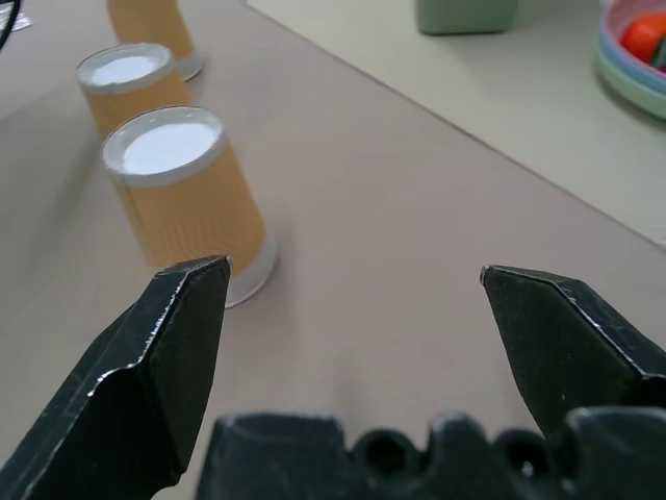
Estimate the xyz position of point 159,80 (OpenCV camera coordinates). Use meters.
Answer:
(-0.092, -0.093, 0.225)

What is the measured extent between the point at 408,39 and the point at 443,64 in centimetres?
6.5

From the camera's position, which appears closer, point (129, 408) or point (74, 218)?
point (129, 408)

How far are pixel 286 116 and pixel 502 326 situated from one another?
29.0 cm

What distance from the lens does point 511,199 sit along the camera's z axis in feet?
0.873

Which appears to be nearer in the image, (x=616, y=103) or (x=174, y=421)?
(x=174, y=421)

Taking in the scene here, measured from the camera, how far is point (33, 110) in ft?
1.188

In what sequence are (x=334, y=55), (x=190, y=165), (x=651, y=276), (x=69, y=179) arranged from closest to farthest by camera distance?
(x=190, y=165) < (x=651, y=276) < (x=69, y=179) < (x=334, y=55)

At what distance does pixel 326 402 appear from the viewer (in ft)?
0.607

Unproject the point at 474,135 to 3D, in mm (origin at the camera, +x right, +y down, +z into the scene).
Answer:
(112, -87, 314)

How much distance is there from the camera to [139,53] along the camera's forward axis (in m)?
0.238

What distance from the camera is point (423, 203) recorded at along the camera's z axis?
0.879 feet

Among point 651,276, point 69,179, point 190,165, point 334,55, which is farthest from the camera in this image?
point 334,55

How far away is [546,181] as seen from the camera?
0.900ft

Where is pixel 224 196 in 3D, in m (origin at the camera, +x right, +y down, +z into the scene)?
(-0.047, -0.024, 0.188)

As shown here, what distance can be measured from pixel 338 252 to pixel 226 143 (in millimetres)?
94

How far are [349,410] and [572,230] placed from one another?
6.81 inches

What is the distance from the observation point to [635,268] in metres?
0.224

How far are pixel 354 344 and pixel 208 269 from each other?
0.132 meters

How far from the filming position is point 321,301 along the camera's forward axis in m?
0.223

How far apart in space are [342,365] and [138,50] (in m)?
0.215

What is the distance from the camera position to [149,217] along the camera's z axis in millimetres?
180
